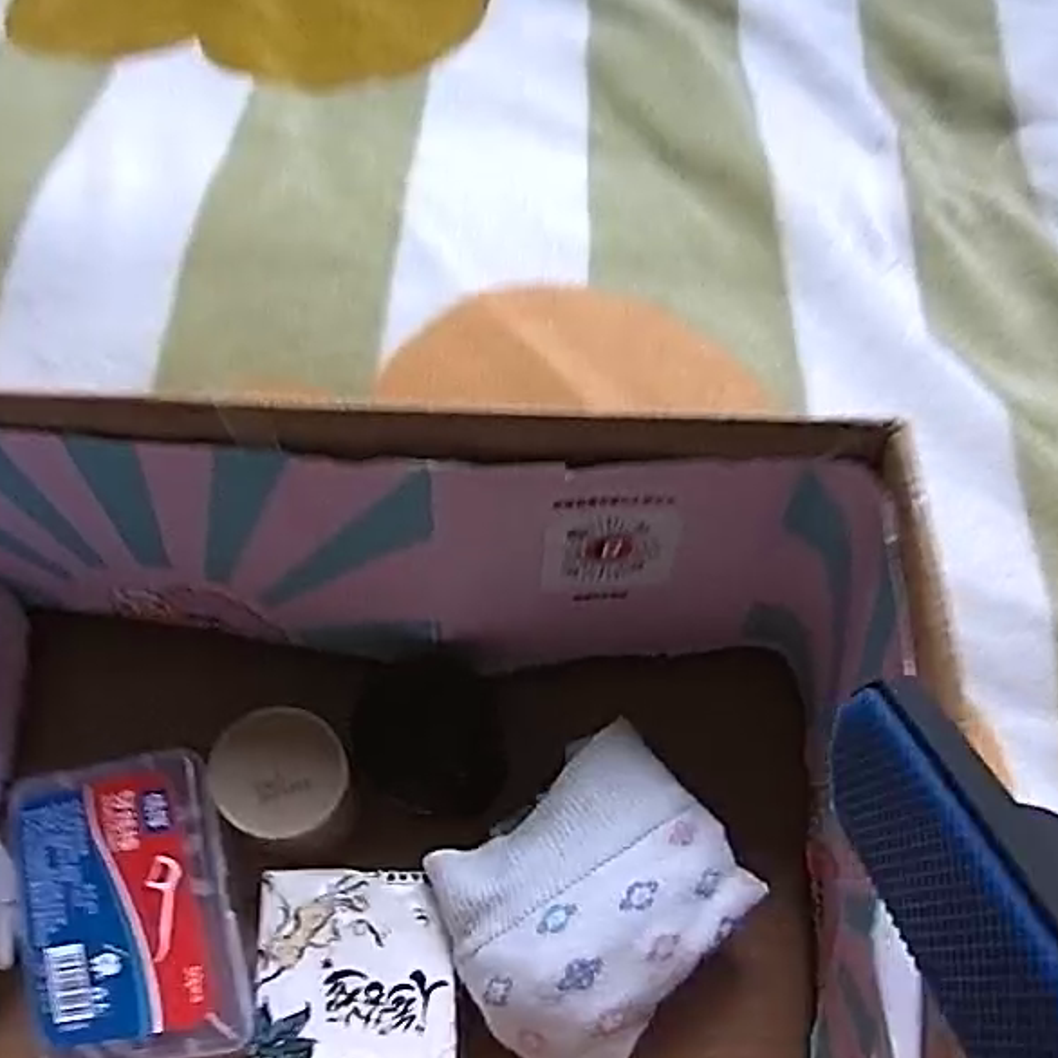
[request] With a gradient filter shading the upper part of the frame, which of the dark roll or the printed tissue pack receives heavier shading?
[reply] The dark roll
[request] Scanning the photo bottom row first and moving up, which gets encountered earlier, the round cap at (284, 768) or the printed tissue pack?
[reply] The printed tissue pack
